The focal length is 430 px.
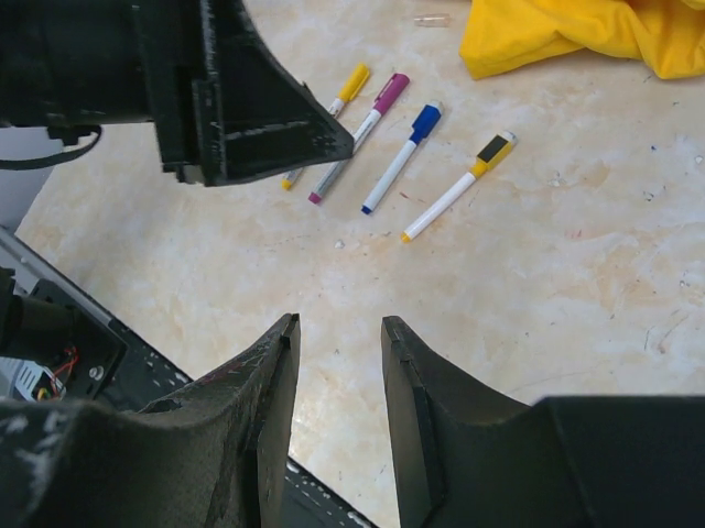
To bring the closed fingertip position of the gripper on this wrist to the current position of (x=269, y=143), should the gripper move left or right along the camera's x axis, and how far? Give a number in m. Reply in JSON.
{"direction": "left", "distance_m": 0.038}

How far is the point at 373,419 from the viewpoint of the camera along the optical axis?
0.305 metres

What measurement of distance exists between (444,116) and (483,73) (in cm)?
4.4

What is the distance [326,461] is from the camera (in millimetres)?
310

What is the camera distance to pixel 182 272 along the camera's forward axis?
0.437 m

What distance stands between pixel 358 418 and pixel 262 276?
154 millimetres

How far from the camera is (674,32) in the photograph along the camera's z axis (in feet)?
0.916

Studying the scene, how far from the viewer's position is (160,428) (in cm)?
4.0

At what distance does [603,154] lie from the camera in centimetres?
29.5

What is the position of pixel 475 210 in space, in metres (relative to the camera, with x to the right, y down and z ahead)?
(0.092, -0.043, 0.323)

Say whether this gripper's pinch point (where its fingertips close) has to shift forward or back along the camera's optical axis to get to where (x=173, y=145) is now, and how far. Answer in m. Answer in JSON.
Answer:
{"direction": "forward", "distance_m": 0.033}

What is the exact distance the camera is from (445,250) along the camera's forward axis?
0.323 metres

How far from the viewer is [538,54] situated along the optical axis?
317mm

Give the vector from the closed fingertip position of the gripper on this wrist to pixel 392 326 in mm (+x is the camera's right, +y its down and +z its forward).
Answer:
(16, -2, -15)

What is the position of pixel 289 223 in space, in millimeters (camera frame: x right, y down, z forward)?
(-58, -40, 396)

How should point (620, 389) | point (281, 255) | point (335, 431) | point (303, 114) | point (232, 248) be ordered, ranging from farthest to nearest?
point (232, 248)
point (281, 255)
point (335, 431)
point (620, 389)
point (303, 114)

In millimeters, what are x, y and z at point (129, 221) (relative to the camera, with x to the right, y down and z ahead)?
(-261, -54, 503)

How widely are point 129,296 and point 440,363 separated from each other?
44.4 cm

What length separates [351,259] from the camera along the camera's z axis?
1.166ft

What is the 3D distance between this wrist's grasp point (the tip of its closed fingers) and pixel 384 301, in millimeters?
184

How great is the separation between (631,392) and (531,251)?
104 mm

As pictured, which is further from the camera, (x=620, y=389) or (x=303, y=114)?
(x=620, y=389)

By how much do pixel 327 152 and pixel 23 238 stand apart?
22.65 inches

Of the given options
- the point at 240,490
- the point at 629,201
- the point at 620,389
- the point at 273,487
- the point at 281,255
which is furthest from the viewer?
the point at 281,255

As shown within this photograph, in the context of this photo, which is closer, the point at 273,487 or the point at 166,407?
the point at 166,407

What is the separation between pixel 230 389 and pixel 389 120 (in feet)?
1.124
